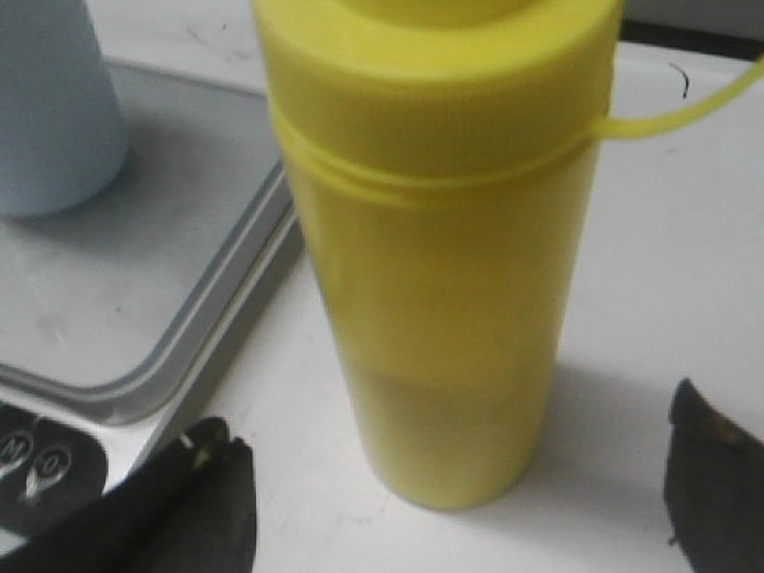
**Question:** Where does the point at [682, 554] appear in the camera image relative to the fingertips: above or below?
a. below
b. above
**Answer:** a

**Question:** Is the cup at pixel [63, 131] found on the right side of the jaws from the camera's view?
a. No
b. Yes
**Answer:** a

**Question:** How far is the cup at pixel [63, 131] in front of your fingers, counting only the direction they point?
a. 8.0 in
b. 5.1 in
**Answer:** b

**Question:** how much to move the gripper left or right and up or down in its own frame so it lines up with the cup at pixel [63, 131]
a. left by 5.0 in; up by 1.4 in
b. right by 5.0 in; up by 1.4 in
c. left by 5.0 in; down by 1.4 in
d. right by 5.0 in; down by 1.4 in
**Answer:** a

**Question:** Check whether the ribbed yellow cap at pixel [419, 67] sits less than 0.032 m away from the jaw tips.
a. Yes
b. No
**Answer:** b

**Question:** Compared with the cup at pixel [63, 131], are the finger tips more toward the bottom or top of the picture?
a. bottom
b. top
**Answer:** a

